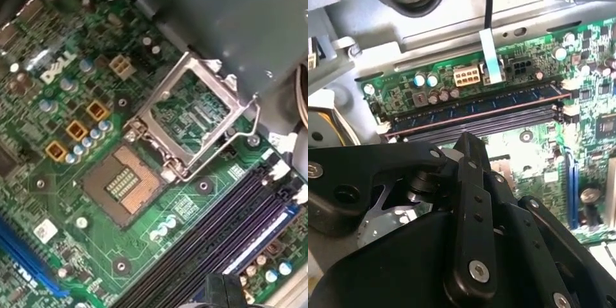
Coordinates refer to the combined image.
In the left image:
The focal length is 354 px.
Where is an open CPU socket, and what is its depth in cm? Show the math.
Location: (122, 181)
Endpoints: (100, 162), (145, 207)
Size in the image = sqrt((145 - 100)^2 + (207 - 162)^2) = 64 px
Actual size: about 4.0 cm
Distance = focal length * actual size / size in the image = 354 * 4.0 / 64 = 22.1 cm
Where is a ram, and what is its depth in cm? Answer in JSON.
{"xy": [261, 233], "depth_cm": 21.3}
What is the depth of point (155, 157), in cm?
22.7
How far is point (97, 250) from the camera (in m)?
0.229
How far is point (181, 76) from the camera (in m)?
0.223
